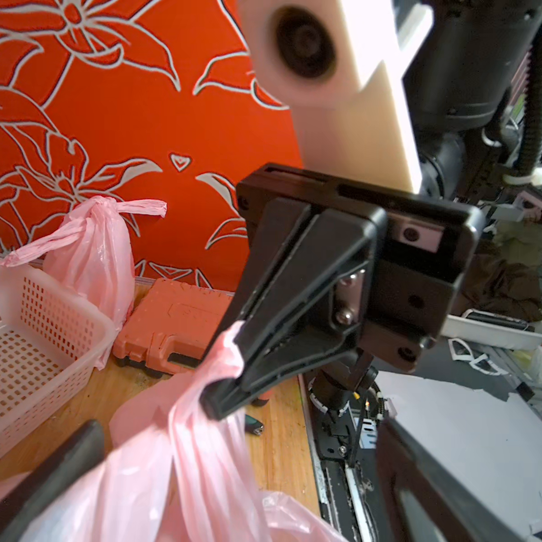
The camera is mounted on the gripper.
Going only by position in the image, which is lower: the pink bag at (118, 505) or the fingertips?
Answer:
the pink bag at (118, 505)
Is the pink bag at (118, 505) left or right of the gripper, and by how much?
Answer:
left 3.0 centimetres
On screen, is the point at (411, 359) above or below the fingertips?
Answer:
above
